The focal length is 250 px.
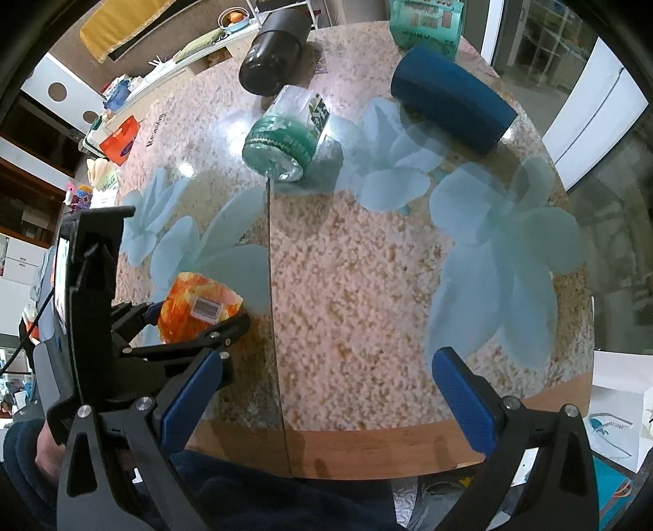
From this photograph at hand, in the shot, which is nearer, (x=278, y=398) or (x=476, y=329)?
(x=476, y=329)

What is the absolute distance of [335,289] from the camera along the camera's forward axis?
0.20 metres

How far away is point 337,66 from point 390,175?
0.677 ft

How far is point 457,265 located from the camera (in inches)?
7.36

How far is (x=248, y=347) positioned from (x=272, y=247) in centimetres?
9.4

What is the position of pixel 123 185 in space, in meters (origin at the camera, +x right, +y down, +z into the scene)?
(-0.365, -0.163, 0.312)

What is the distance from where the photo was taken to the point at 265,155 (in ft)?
0.61

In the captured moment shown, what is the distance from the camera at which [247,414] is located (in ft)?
0.67

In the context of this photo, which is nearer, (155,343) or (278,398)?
(278,398)

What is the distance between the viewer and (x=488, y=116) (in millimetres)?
150

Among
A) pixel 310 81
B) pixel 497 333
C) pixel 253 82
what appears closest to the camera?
pixel 497 333

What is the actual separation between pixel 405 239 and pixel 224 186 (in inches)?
7.84

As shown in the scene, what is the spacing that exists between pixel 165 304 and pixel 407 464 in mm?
241

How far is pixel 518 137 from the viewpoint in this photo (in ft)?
0.62

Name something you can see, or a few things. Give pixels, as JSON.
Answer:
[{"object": "teal box", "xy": [426, 20]}]

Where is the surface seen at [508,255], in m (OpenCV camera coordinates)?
(0.157, -0.019, 0.178)

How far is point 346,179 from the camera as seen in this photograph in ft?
0.72

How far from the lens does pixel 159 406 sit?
0.204ft
